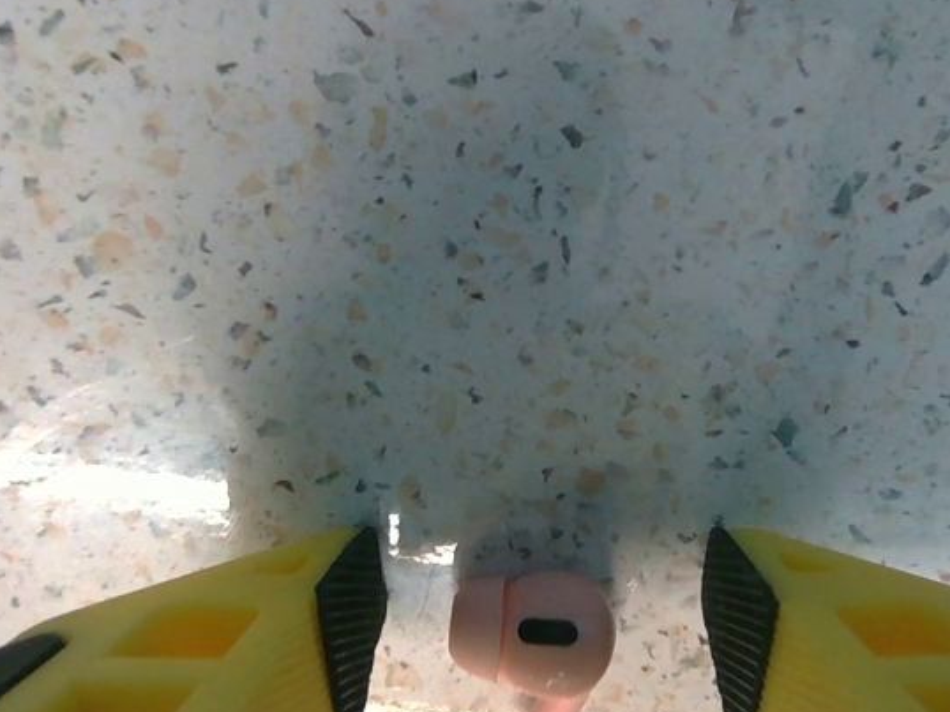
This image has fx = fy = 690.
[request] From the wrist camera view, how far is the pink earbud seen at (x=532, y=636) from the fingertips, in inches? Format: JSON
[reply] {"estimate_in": 0.4}
